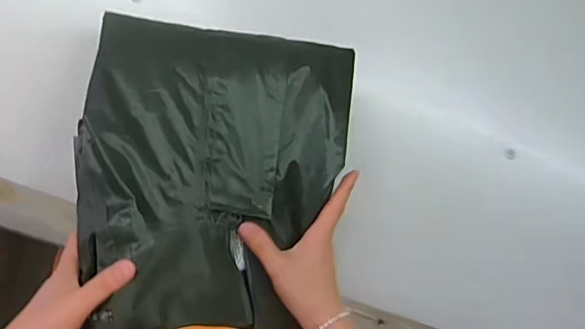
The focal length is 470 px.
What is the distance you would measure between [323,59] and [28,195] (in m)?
0.332

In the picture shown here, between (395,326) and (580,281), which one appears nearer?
(395,326)

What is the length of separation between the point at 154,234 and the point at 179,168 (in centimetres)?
6.2

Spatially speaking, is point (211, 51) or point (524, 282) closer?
point (211, 51)

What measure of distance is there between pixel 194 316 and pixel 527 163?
0.753 m

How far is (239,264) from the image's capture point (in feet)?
1.380

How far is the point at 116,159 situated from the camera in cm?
38.2

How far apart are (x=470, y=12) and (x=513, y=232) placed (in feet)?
1.386

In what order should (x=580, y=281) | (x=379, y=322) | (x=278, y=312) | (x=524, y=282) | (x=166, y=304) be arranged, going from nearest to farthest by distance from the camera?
1. (x=166, y=304)
2. (x=278, y=312)
3. (x=379, y=322)
4. (x=580, y=281)
5. (x=524, y=282)

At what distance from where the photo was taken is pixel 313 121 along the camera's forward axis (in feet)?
1.495

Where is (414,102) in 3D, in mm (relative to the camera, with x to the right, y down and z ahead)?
(251, -127, 1016)

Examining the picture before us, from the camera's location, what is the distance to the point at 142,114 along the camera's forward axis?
404 millimetres

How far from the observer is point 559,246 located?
34.25 inches

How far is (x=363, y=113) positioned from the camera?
108.6 cm

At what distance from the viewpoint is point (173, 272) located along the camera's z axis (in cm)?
36.7

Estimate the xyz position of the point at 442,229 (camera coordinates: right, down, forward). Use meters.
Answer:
(0.338, 0.149, 1.097)

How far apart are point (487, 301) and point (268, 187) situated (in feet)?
2.675

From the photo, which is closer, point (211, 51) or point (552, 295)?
point (211, 51)

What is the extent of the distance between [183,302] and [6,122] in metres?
0.288

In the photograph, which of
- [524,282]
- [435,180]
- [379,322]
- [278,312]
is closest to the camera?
[278,312]

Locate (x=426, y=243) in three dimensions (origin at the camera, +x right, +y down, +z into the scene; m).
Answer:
(0.317, 0.190, 1.140)

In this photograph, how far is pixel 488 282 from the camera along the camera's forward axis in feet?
3.389

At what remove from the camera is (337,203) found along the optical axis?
45.3cm
